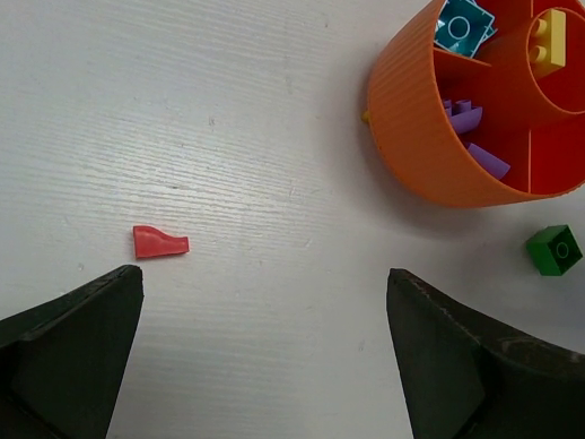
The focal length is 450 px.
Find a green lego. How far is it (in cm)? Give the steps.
Position in the image: (553, 250)
Edge pixels: (543, 229), (564, 272)
Apparent size = √((564 - 543)² + (272 - 229)²) = 48 px
True size ≈ 3.9 cm
Distance = focal length · true size / apparent size = 450 · 3.9 / 48 = 36.6 cm
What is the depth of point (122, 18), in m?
0.287
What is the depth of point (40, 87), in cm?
26.8
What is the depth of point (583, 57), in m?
0.263
